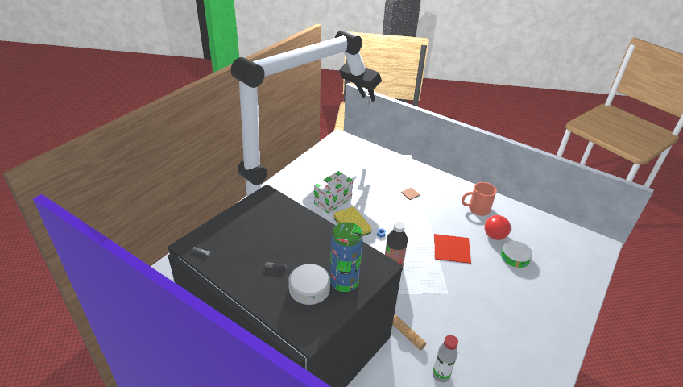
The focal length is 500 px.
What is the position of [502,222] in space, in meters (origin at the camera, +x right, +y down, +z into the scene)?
(0.487, 0.089, 1.514)

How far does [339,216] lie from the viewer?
157.4 centimetres

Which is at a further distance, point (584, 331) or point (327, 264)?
point (584, 331)

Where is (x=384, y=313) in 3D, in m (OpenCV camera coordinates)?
(0.099, 0.274, 1.142)

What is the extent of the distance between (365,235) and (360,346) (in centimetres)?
48.5

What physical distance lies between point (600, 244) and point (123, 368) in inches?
57.16

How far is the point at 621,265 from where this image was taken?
99.08 inches

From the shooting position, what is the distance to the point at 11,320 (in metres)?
2.121

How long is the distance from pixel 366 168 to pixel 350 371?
0.847 m

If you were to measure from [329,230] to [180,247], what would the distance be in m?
0.337

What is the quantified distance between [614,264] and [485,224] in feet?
1.286

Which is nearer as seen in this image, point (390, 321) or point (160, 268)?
point (390, 321)

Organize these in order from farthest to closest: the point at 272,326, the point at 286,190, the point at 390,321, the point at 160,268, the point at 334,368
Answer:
the point at 286,190
the point at 160,268
the point at 390,321
the point at 334,368
the point at 272,326

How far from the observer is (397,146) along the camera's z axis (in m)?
1.979

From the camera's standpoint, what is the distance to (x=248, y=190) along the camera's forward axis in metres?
1.499

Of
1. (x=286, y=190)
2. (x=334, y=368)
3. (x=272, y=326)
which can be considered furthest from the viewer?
(x=286, y=190)

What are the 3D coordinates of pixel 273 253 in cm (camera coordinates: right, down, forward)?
(-15.2, 13.4, 111.3)

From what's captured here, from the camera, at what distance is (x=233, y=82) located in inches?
60.87

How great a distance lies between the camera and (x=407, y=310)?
1.331 m

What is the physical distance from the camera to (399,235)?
134.9cm

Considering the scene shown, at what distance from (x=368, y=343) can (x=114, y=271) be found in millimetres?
566

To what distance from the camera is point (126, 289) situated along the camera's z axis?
1001 mm

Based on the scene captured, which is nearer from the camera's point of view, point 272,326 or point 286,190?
point 272,326
